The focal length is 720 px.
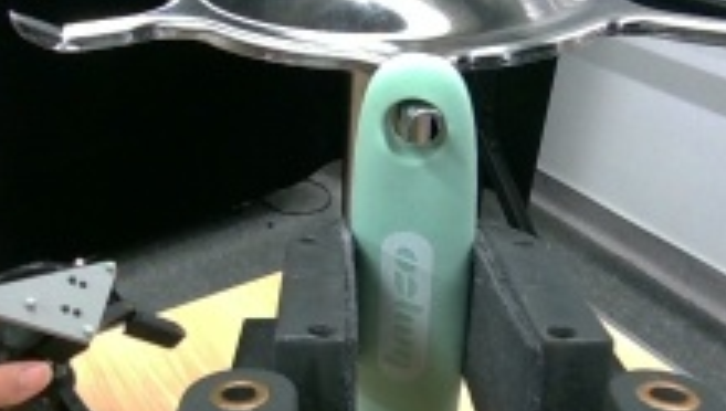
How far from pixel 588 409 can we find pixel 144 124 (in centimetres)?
153.6

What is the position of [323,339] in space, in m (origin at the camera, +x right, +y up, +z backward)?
(-0.004, -0.014, -0.074)

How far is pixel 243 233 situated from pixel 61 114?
0.57m

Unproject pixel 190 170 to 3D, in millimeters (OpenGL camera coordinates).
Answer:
(-393, 79, -1641)

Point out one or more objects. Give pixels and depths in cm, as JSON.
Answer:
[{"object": "spatula", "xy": [402, 336], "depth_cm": 10.7}]

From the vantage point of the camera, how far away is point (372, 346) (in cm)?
11.0

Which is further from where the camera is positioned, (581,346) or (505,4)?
(505,4)

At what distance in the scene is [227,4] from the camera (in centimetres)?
12.7

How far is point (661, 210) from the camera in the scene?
68.49 inches

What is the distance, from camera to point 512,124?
72.61 inches

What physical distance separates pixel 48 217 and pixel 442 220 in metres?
1.53

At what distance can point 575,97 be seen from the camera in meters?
1.86

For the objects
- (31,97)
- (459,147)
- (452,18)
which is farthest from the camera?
(31,97)

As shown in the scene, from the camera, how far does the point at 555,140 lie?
1.95m

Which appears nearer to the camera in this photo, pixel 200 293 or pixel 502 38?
pixel 502 38

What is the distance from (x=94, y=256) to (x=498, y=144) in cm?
94.7

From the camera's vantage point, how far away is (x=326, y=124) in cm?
182.4

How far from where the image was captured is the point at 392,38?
95 mm
